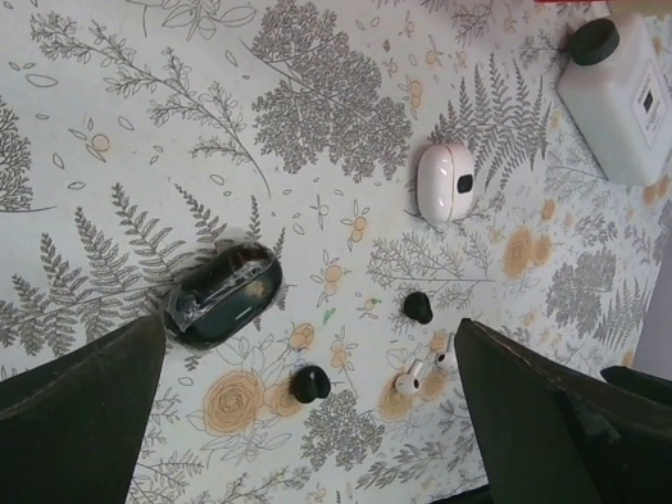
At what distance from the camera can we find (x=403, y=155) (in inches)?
13.29

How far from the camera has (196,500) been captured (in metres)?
0.285

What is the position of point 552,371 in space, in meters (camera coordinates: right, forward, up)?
(0.044, 0.103, -0.024)

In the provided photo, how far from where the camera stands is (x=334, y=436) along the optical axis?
0.348m

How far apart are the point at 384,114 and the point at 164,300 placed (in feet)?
0.574

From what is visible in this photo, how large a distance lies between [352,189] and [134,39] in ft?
0.486

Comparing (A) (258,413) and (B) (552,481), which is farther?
(A) (258,413)

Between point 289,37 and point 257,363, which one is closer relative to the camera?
point 289,37

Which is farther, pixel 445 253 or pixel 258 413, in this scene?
pixel 445 253

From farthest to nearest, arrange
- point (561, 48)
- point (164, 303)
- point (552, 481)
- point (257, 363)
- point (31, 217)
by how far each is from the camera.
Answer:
point (561, 48) → point (257, 363) → point (164, 303) → point (31, 217) → point (552, 481)

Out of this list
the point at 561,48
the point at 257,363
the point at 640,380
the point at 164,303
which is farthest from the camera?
the point at 561,48

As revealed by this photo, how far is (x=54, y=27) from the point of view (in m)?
0.197

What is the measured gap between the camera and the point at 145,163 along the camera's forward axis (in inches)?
9.08

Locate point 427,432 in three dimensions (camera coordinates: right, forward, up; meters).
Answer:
(0.077, 0.421, -0.152)

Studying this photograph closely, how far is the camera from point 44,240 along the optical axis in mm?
209

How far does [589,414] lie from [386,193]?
261 millimetres

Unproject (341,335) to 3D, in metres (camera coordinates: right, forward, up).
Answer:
(0.004, 0.333, -0.055)

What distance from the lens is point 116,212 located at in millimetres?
226

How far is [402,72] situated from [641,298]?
538 millimetres

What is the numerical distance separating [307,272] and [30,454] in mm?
230

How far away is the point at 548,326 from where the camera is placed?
0.522 m

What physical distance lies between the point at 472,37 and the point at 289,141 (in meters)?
0.170

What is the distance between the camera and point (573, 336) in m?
0.565
